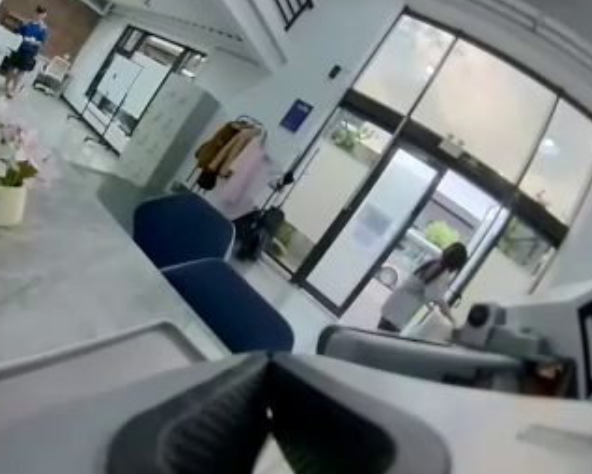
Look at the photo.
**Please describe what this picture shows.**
The picture shows a tilted view of a bright interior with dark blue chairs beside a table, a rack of hanging garments, a person near a glass entrance, and another person in the far background.

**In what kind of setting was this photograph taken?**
The photograph was taken in a bright indoor space resembling an office or lobby, with large glass doors and windows.

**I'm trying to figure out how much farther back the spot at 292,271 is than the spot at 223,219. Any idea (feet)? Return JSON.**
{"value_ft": 9.6}

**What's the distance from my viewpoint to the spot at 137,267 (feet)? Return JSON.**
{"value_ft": 1.8}

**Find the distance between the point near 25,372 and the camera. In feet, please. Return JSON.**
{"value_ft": 0.7}

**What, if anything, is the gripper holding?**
Nothing that can be seen.

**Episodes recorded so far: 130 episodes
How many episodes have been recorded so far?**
A total of 130 episodes have been recorded so far.

